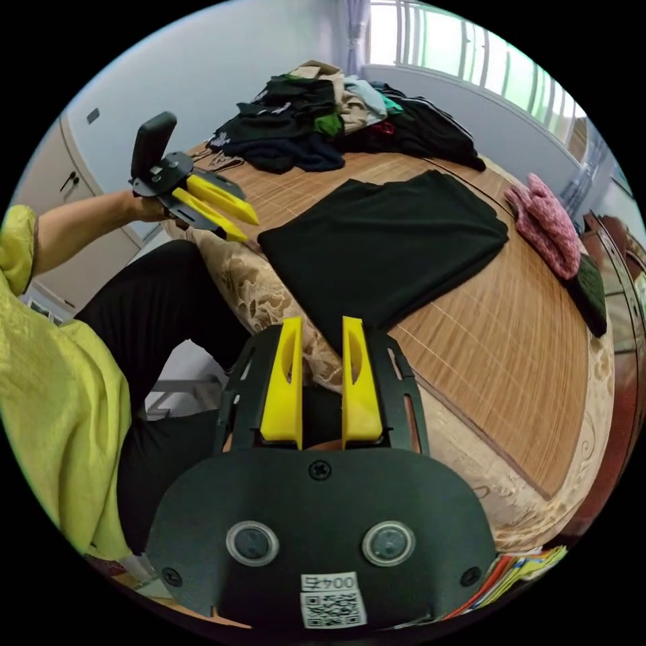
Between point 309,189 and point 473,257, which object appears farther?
point 309,189

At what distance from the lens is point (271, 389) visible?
7.4cm

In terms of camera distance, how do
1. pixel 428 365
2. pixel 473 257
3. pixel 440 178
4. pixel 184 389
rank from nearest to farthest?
pixel 428 365 → pixel 473 257 → pixel 440 178 → pixel 184 389

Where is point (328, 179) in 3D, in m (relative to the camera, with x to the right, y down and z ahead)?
(0.008, -0.343, 0.354)

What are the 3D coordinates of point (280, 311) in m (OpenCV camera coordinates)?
(-0.057, -0.023, 0.239)

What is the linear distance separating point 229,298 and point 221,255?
78mm

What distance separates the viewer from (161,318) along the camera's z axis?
0.27 m

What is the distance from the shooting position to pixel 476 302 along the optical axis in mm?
231

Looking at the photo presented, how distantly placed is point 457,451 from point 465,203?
48.8 cm

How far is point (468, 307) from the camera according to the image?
0.748 feet

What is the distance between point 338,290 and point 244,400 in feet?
0.60

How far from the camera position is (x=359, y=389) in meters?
0.07

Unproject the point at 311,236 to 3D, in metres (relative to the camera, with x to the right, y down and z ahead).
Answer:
(-0.019, -0.138, 0.262)

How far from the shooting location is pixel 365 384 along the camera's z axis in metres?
0.08

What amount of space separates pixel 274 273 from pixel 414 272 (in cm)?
19.4

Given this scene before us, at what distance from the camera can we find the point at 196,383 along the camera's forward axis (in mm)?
554

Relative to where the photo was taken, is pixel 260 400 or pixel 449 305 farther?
pixel 449 305

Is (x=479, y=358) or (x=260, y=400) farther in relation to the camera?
(x=479, y=358)

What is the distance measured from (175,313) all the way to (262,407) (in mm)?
357

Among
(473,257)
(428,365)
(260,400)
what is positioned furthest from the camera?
(473,257)

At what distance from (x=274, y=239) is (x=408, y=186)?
32.1 cm

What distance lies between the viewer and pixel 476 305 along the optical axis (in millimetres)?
229

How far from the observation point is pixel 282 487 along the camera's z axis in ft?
0.13
